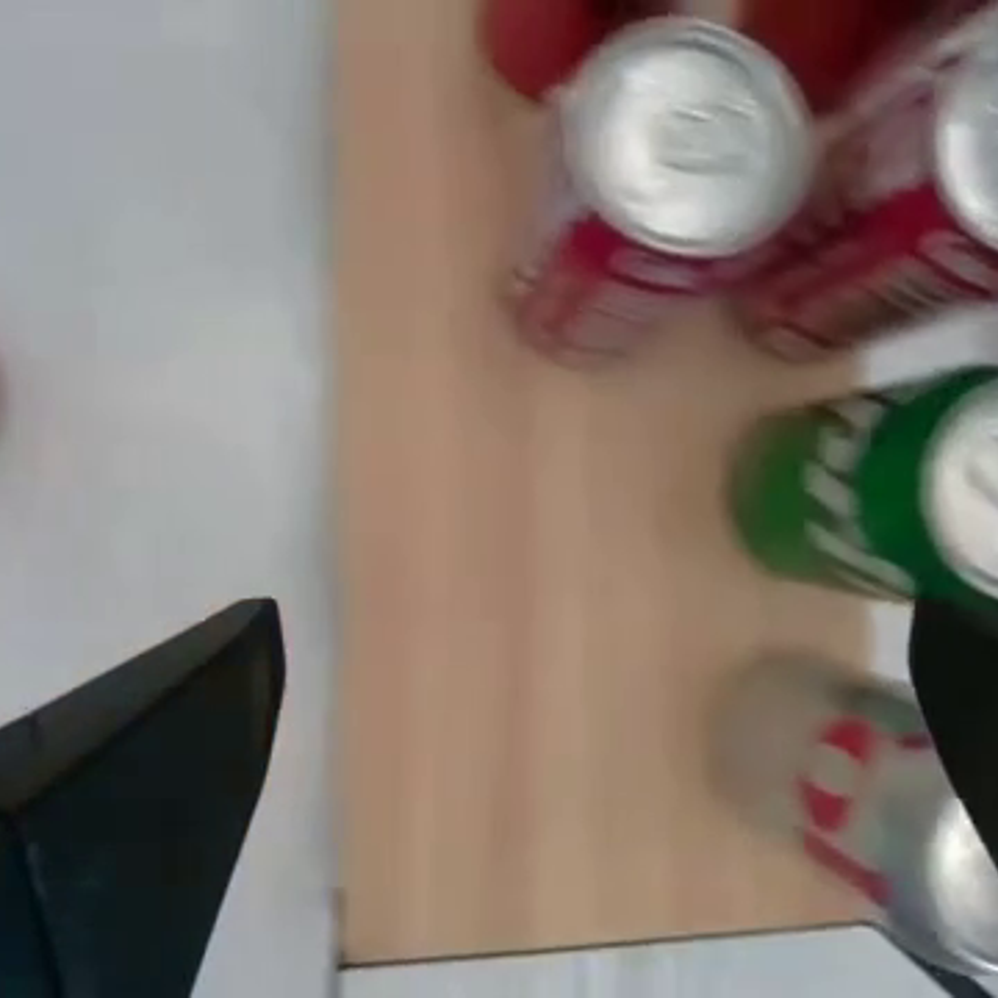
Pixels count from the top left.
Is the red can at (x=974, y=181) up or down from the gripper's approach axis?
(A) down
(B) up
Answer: B
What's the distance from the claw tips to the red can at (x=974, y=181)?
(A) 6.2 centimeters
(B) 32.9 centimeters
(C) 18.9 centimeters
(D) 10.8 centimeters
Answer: C
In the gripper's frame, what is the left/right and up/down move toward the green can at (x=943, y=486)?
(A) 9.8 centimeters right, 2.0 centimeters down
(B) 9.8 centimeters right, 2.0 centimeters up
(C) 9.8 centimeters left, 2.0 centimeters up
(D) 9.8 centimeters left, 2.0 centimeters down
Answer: A
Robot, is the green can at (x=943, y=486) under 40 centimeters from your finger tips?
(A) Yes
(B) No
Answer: A
